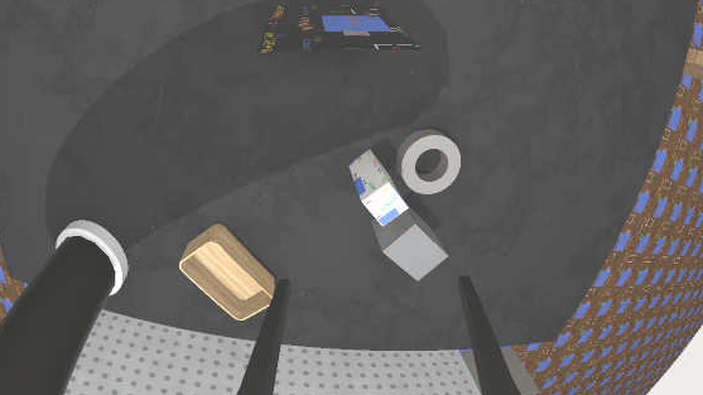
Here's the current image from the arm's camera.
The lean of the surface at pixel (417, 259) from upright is 90°.
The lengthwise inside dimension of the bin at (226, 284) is 8.8 centimetres.
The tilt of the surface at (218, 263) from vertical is 90°.
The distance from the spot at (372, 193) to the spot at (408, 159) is 7.0 centimetres.
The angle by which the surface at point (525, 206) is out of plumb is 90°.
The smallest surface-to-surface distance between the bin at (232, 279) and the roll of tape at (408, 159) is 16.8 centimetres.
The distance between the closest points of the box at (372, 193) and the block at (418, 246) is 3.1 centimetres.
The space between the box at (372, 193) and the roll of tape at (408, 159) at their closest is 1.0 centimetres.
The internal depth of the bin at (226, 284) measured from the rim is 3.0 centimetres.
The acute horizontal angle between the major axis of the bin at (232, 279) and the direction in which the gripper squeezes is 60°.
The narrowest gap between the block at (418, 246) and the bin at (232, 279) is 12.0 centimetres.
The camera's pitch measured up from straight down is 27°.
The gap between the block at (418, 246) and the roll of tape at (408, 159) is 1.7 centimetres.
